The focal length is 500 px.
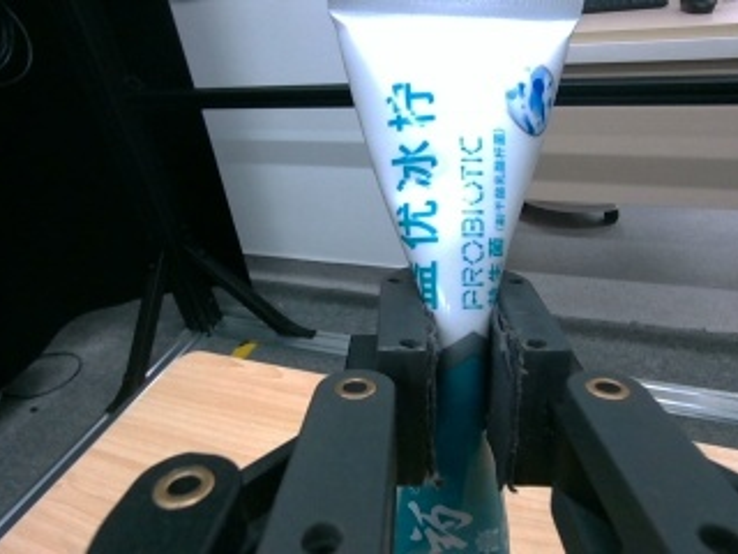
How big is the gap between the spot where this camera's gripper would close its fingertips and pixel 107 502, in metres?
0.425

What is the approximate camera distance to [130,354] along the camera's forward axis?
1412 mm

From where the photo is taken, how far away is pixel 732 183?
3.519ft

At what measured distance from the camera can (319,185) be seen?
146.9cm

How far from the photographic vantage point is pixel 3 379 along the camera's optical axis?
53.96 inches

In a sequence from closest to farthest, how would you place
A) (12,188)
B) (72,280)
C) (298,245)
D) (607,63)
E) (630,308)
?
(607,63), (12,188), (630,308), (72,280), (298,245)

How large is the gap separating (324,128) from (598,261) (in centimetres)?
91.9

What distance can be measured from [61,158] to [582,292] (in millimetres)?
1419

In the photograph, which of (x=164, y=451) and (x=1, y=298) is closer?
(x=164, y=451)

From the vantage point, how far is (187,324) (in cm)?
155.3

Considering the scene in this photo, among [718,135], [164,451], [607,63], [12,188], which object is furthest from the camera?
[12,188]

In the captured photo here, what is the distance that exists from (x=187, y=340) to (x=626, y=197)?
1294mm

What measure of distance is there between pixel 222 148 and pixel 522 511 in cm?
139.9

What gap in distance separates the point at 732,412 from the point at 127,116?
1471mm

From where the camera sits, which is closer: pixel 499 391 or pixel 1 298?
pixel 499 391

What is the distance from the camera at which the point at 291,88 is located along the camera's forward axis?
997mm

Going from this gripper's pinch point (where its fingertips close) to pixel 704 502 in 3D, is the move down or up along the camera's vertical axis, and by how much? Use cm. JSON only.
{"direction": "down", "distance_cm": 1.6}

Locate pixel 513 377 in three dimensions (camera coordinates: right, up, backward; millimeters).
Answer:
(22, -15, -76)

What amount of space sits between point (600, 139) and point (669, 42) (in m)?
0.277

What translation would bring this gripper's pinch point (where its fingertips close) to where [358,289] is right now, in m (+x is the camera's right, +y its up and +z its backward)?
(-0.047, -0.034, -1.510)

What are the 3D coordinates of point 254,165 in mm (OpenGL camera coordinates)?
(-334, 332, -1513)

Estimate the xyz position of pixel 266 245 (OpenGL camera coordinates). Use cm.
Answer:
(-33.7, 10.4, -170.1)

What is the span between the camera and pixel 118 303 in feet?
5.154

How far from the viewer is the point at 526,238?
5.513 feet

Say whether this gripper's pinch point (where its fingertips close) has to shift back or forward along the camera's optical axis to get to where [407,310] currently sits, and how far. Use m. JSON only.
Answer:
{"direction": "back", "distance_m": 0.025}

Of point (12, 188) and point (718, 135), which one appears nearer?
point (718, 135)

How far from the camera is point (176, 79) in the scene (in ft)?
3.964
